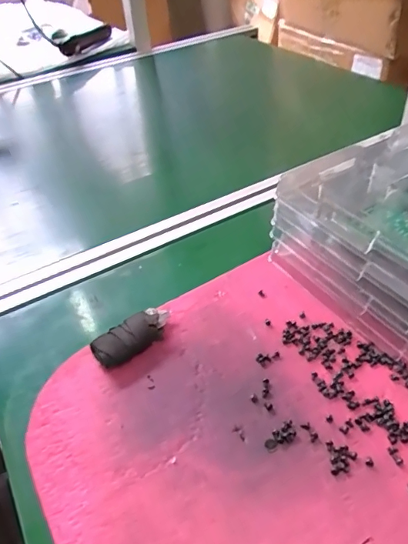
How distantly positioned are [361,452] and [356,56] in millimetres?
1382

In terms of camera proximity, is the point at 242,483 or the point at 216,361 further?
the point at 216,361

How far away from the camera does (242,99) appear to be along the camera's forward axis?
137.5cm

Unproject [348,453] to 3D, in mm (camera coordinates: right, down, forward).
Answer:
(96, 120, 304)

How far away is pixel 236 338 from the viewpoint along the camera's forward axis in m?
0.380

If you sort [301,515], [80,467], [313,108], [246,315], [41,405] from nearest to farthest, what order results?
[301,515] < [80,467] < [41,405] < [246,315] < [313,108]

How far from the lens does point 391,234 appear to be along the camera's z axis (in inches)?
14.21

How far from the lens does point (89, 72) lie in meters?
1.000

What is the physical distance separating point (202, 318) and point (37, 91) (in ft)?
2.716

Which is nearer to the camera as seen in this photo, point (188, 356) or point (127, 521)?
point (127, 521)

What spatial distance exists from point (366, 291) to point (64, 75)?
0.868 meters

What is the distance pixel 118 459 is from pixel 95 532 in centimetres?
4.5

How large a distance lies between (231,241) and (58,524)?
1.048ft

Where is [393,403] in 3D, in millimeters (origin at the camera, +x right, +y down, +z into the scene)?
(137, 95, 330)

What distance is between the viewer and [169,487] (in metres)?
0.296

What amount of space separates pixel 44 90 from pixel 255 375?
893 millimetres

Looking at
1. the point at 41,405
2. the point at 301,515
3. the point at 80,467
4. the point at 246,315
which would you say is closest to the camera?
the point at 301,515

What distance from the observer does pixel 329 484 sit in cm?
29.2

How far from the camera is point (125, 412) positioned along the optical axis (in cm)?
33.7

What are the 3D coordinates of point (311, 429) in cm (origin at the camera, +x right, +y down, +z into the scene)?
(7.5, 11.0, 31.8)

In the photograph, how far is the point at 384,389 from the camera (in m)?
0.339

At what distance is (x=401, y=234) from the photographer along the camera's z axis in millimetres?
362

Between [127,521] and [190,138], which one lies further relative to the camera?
[190,138]
